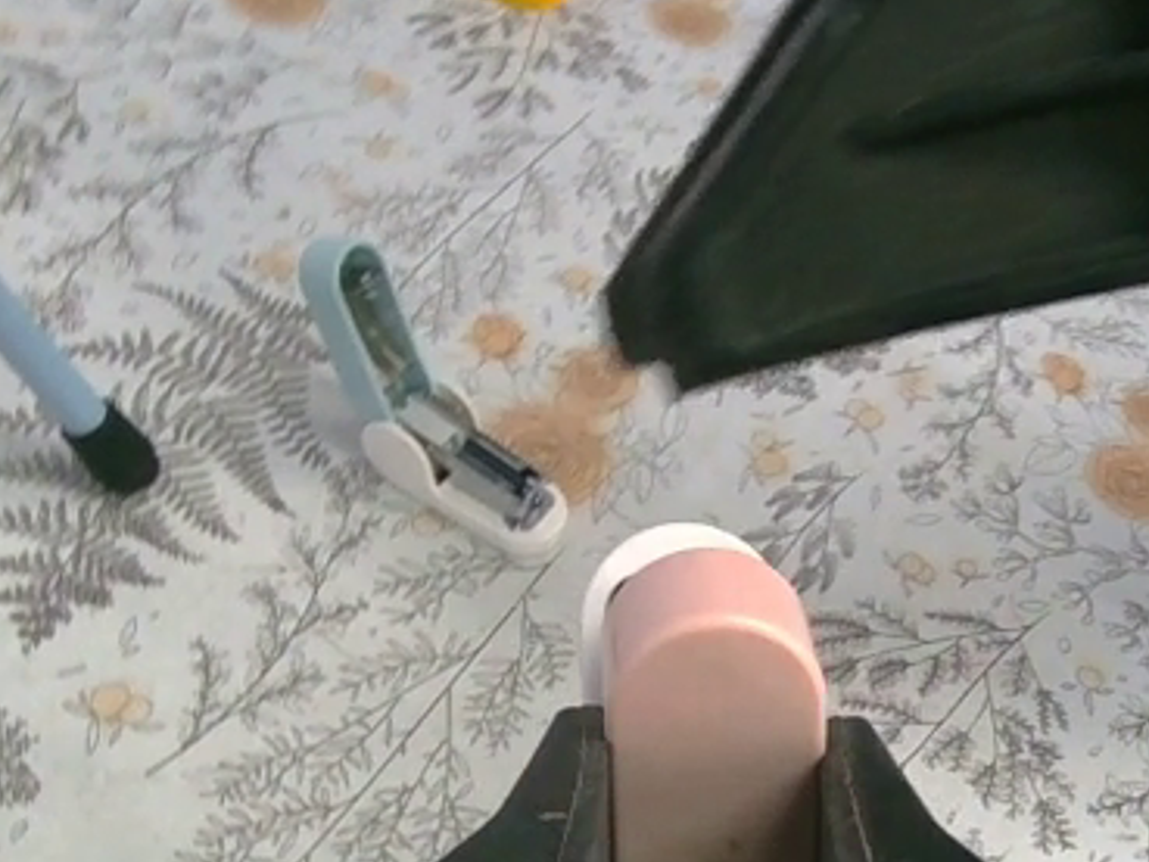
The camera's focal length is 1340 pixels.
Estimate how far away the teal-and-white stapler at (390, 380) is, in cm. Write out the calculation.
Real size: about 11.0 cm
Opposite edges: (301, 263), (530, 563)
Size in pixels = sqrt((530 - 301)^2 + (563 - 263)^2) = 377 px
Distance from the camera = focal length * real size / size in pixels = 1340 * 11.0 / 377 = 39.1 cm
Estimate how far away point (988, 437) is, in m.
0.501
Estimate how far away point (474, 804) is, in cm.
36.6
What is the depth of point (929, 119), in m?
0.156
